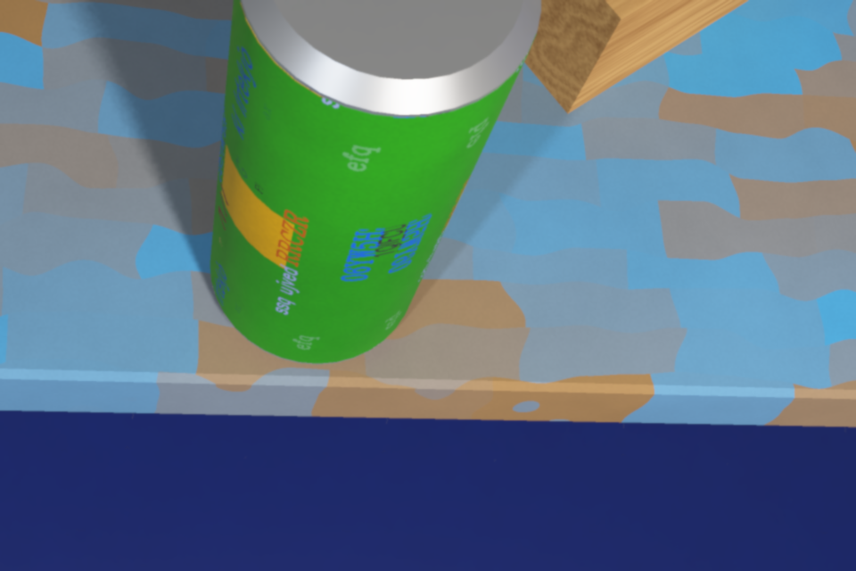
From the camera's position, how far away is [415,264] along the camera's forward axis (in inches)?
11.35

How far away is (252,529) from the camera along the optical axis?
1.125m

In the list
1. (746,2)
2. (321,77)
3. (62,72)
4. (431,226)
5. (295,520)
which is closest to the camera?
(321,77)

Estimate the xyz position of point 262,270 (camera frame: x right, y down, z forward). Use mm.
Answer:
(-36, -3, 287)

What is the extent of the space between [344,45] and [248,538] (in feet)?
3.125

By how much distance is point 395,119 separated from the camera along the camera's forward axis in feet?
0.712

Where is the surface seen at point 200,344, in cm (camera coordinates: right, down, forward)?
(-5.7, 1.5, 33.0)

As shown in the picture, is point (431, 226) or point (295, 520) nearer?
point (431, 226)

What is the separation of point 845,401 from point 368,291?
152mm

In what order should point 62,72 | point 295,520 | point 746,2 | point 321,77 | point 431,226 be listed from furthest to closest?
point 295,520 → point 746,2 → point 62,72 → point 431,226 → point 321,77

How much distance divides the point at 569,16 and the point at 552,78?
2.6cm

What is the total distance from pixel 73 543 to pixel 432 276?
2.718ft

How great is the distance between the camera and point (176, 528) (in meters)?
1.113

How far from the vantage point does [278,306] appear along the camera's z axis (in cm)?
30.0

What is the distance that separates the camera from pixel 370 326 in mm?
313

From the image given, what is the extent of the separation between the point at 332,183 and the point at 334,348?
87 millimetres

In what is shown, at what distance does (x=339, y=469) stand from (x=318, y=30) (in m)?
0.968

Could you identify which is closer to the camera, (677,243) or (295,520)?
(677,243)

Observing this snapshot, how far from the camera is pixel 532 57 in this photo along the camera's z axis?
0.376 m

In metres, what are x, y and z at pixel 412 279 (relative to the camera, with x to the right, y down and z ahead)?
(-0.004, -0.001, 0.299)

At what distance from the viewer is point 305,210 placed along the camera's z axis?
253mm

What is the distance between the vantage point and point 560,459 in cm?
120.1

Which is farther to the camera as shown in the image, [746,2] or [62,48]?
[746,2]
